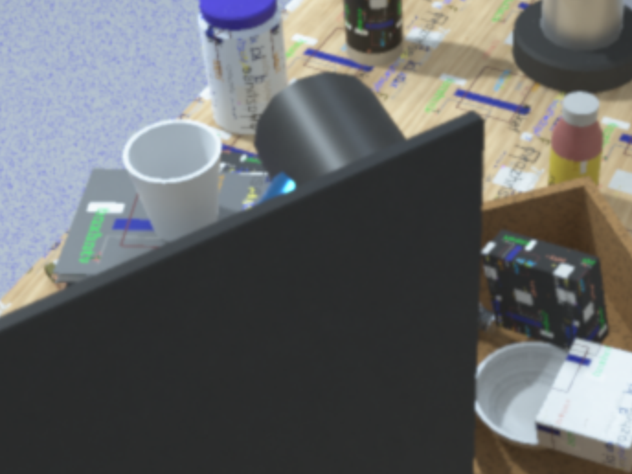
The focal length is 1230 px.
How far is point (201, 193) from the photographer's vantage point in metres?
0.97

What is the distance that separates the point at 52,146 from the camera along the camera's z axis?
226.1 centimetres

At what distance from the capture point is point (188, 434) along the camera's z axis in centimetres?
49.1

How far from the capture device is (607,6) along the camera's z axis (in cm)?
115.9

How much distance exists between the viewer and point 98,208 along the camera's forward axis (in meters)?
1.05

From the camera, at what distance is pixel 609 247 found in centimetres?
97.0
